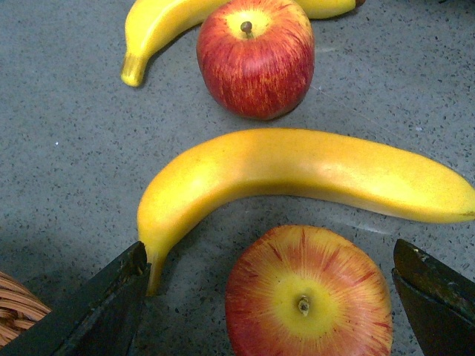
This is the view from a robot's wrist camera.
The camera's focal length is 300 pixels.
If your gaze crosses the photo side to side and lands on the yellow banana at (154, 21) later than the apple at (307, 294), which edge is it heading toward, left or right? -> Left
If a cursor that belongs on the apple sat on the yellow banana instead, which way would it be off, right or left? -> Left
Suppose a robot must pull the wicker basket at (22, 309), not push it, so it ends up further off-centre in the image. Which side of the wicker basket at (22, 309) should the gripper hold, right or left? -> Left
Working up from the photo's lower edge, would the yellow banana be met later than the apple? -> Yes
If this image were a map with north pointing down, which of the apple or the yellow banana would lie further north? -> The apple
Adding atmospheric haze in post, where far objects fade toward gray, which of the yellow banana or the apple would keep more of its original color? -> The apple
